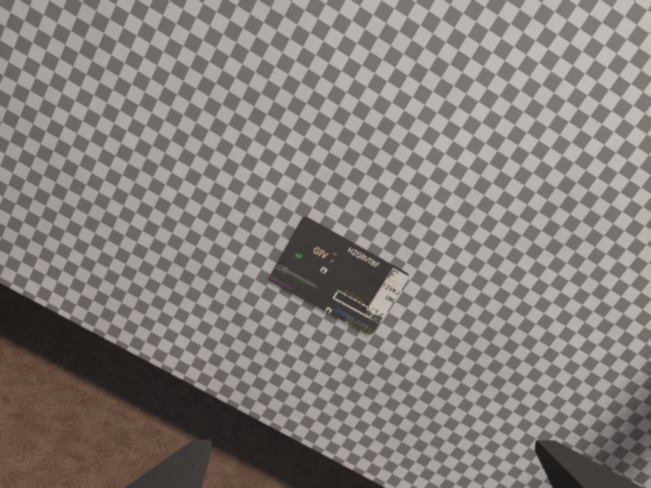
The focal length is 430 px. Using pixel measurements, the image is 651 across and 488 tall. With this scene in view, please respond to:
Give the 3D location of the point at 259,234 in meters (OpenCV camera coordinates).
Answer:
(-0.046, -0.007, 0.302)

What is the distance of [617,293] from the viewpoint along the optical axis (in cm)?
30.3

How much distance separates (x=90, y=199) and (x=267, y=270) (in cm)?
13.1

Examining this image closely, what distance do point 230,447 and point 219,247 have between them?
0.198m

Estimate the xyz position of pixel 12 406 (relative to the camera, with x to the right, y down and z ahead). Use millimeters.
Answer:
(-225, 117, 312)

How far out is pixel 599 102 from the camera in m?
0.275

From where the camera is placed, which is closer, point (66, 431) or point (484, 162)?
point (484, 162)

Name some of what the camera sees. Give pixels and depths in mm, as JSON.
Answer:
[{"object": "card", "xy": [338, 276], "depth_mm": 306}]

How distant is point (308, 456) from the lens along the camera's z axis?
433mm

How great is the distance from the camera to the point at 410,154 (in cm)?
28.6

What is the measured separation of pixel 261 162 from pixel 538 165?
0.183 metres

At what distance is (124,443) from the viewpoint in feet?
1.096

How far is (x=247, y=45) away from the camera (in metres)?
0.274

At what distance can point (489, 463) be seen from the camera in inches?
13.31

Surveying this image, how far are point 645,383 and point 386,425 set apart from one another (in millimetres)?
192

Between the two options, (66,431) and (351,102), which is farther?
(66,431)

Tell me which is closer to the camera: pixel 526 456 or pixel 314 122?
pixel 314 122

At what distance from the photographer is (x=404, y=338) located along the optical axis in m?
0.316
